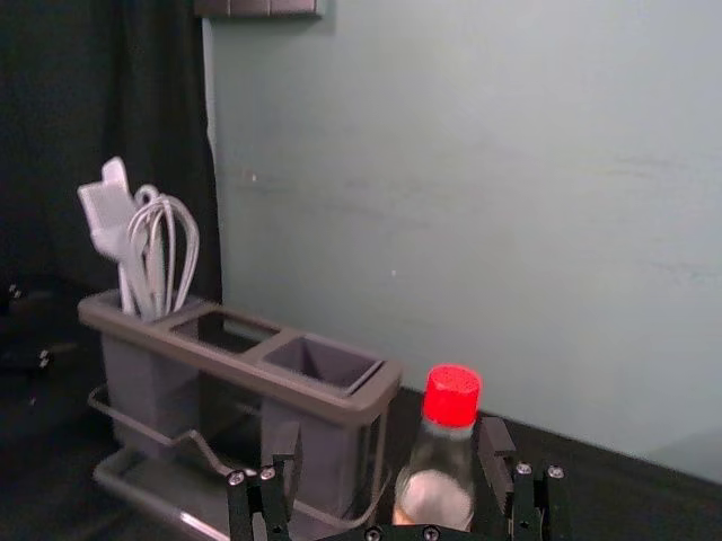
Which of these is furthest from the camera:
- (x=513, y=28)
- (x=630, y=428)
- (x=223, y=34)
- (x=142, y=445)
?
(x=223, y=34)

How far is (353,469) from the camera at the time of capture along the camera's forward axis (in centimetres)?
27.1

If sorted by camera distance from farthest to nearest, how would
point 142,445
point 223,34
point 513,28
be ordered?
point 223,34 → point 513,28 → point 142,445

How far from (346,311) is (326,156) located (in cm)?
31.2

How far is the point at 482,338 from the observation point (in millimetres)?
808

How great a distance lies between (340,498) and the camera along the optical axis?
263mm

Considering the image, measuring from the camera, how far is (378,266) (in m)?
0.86

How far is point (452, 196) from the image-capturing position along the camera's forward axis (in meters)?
0.76

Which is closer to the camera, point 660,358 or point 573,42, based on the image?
point 573,42

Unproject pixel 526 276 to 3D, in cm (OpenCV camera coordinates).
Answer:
(27.9, 0.9, 74.6)

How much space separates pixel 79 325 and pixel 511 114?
28.32 inches

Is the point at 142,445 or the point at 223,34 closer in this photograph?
the point at 142,445

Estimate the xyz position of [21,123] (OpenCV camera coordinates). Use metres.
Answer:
(-0.553, -0.243, 0.720)

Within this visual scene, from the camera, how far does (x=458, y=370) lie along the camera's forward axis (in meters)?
0.25

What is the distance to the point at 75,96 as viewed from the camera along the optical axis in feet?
2.49

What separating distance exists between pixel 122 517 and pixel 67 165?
2.213ft

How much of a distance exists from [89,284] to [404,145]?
2.174 feet

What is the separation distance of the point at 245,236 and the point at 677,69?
79.9 centimetres

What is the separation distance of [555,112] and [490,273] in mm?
274

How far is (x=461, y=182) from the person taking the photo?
75.0cm

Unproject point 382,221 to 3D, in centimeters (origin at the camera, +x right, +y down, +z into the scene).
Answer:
(4.2, -9.3, 82.8)

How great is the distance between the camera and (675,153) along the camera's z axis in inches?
24.19

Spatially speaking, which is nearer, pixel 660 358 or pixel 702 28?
pixel 702 28
